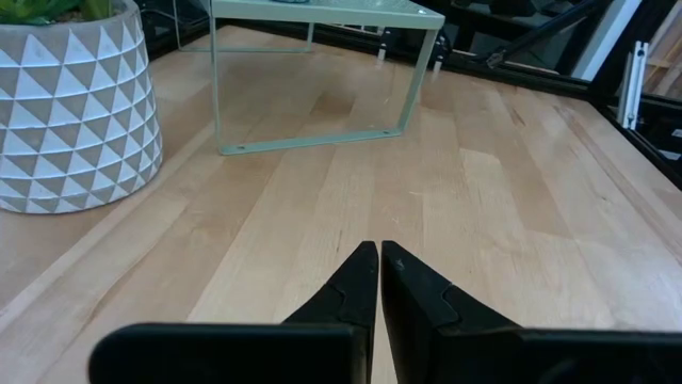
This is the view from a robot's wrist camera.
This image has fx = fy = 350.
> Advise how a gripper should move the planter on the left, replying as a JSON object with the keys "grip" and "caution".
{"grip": "hold the sides or rim gently but firmly", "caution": "keep it upright and avoid crushing the leaves"}
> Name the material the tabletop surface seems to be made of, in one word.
Wood
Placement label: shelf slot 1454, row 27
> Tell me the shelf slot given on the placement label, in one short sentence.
The shelf slot is 1454.
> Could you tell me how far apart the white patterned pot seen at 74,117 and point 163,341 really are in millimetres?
236 mm
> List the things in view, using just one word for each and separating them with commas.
Planter, plant, stand, tabletop, gripper
